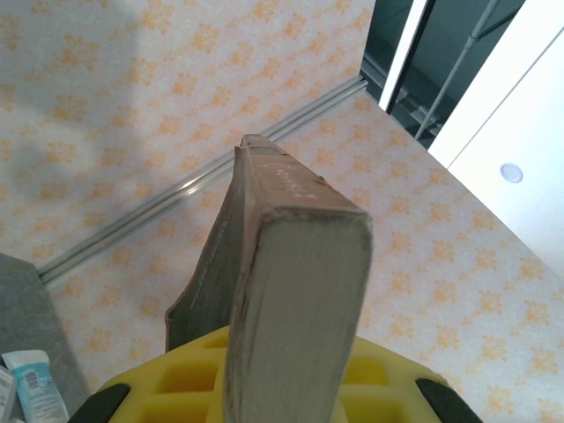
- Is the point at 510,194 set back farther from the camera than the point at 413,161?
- Yes
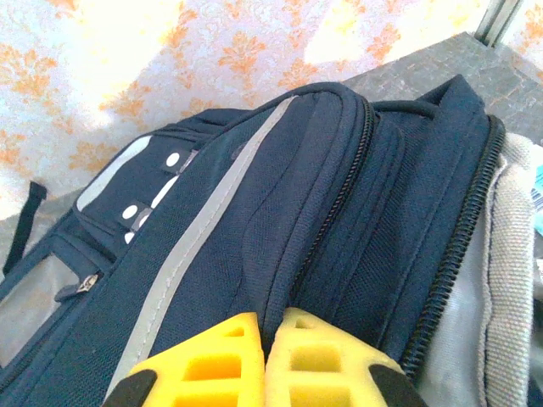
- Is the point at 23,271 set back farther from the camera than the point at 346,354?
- Yes
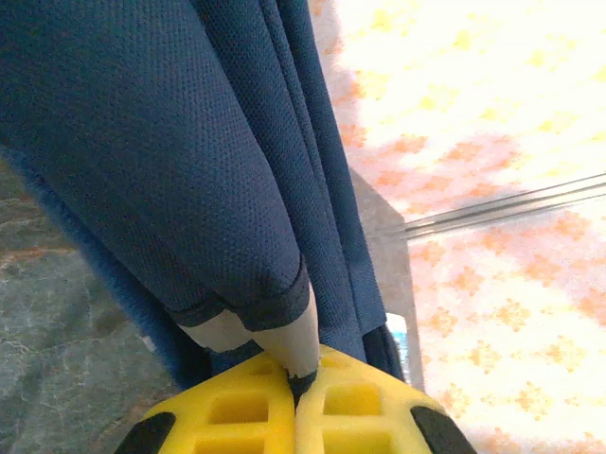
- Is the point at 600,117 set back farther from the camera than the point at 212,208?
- Yes
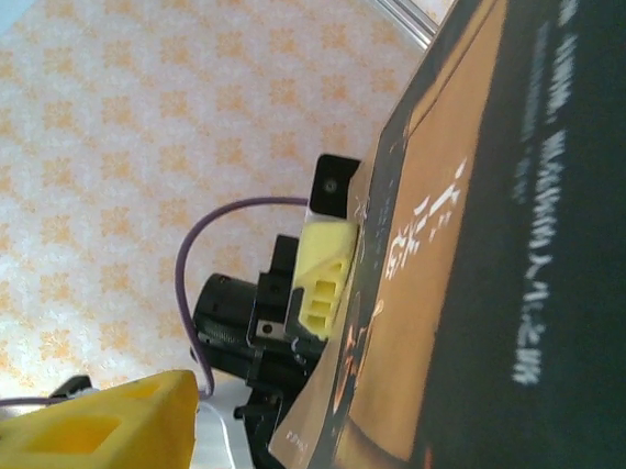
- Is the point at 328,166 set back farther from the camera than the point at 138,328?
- No
